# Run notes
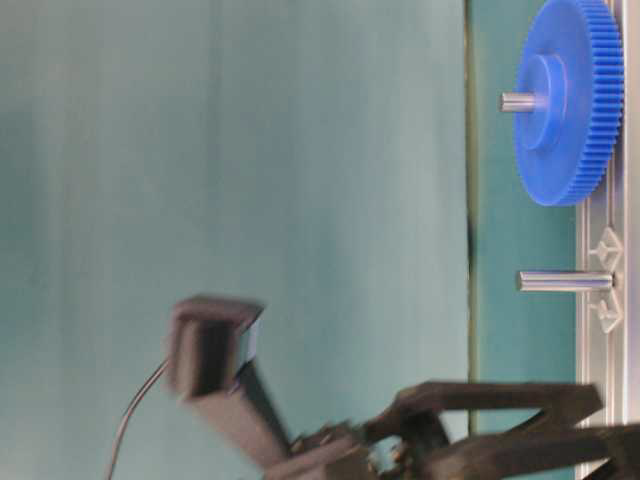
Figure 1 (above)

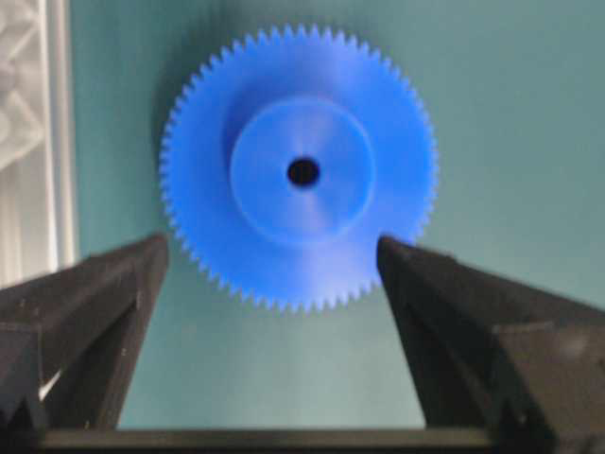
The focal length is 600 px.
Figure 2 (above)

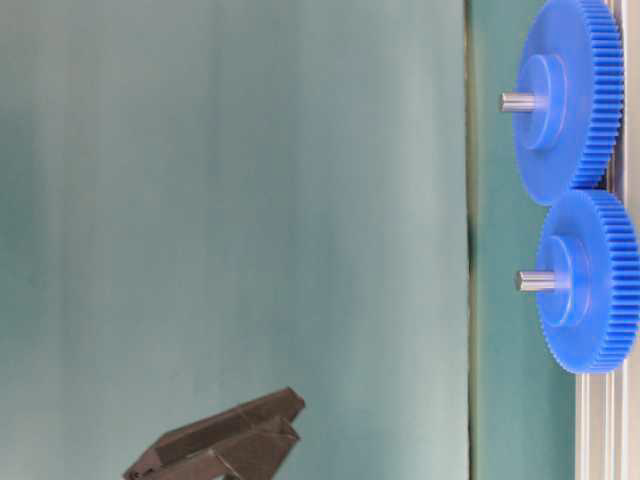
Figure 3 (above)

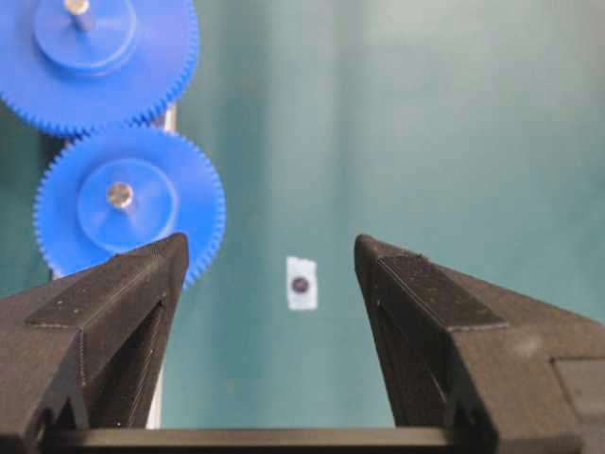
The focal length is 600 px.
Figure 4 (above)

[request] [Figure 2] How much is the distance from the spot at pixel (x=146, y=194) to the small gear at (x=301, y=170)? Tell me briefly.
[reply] About 2.4 inches, straight-line.
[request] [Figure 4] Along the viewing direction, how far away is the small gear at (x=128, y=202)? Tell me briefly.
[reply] Estimated at 11.7 inches.
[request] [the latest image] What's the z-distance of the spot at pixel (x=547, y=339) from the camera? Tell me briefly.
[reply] The spot at pixel (x=547, y=339) sits about 3.6 inches away.
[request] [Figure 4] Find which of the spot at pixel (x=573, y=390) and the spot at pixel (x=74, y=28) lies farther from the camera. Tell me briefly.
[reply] I'd go with the spot at pixel (x=74, y=28).
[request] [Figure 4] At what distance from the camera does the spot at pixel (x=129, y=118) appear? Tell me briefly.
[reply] About 13.1 inches from the camera.
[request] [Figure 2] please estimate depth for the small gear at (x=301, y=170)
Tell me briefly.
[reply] 7.6 inches, roughly.
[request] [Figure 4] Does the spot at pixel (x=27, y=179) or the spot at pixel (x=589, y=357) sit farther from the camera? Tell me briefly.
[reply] The spot at pixel (x=27, y=179), I'd say.
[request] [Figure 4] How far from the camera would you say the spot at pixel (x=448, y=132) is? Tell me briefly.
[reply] Close to 15.9 inches.
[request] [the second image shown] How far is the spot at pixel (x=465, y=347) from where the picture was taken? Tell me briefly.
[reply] Looks like 4.2 inches.
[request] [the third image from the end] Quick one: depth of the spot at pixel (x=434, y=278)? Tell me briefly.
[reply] Depth: 4.8 inches.
